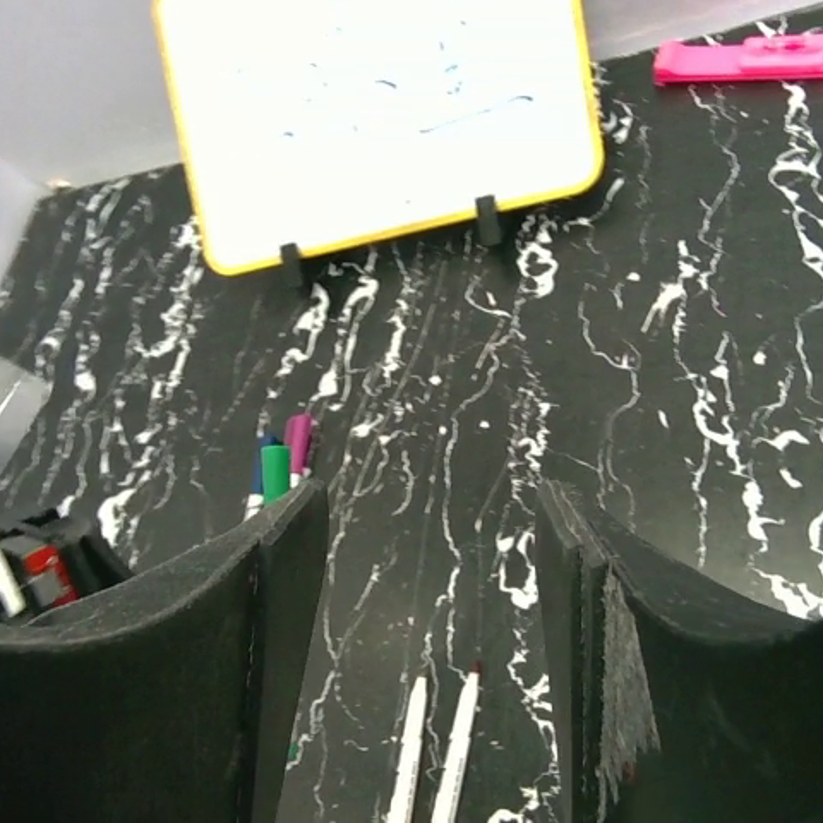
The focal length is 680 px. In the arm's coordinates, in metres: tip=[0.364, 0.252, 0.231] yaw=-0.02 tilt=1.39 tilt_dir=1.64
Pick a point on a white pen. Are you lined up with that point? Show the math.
White pen: at (463, 719)
Spot straight below the gripper: (621, 642)
Offset right in the picture ≈ -0.079 m
Offset up in the picture ≈ -0.032 m
Picture right, in the arm's axes = (cos(yaw), sin(yaw)) = (cos(-0.02), sin(-0.02)) = (1.000, -0.020)
Picture up, in the arm's axes = (-sin(yaw), cos(yaw)) = (0.020, 1.000)
Move = offset right · picture right + offset up · picture up = -0.079 · (1.000, -0.020) + (-0.032) · (0.020, 1.000) = (-0.080, -0.030) m
Goal = tip + move = (0.364, 0.252) + (-0.080, -0.030) = (0.284, 0.222) m
Distance to move = √((-0.080)² + (-0.030)²) = 0.085 m
Lined up (within 0.02 m)? 0.085 ≥ 0.02, so no
